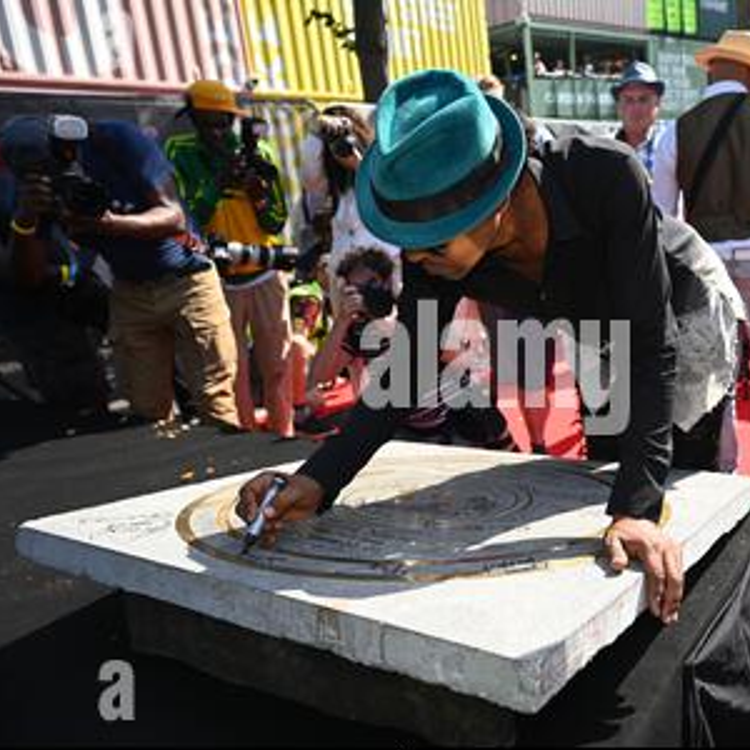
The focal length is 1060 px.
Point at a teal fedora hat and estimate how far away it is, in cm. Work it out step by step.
Position in the image: (438, 161)
Edge pixels: (388, 241), (481, 93)
Apparent span = √((481 - 388)² + (241 - 93)²) = 175 px
Real span ≈ 32.2 cm
Distance = focal length · real span / apparent span = 1060 · 32.2 / 175 = 195.0 cm
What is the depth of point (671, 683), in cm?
183.2
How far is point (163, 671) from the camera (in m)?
2.091
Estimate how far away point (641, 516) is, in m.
1.987
